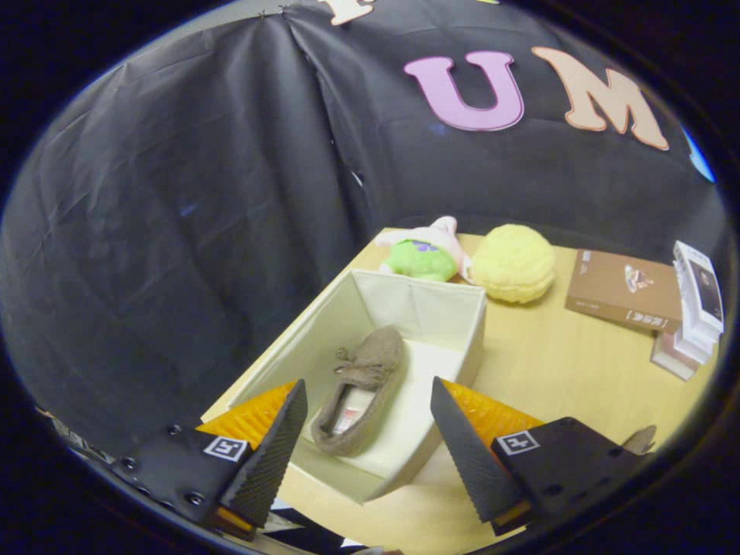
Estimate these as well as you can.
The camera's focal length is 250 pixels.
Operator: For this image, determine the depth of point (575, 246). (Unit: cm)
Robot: 55.0 centimeters.
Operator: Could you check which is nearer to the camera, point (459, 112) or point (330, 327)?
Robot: Point (330, 327).
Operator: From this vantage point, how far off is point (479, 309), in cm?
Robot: 23.8 centimeters.
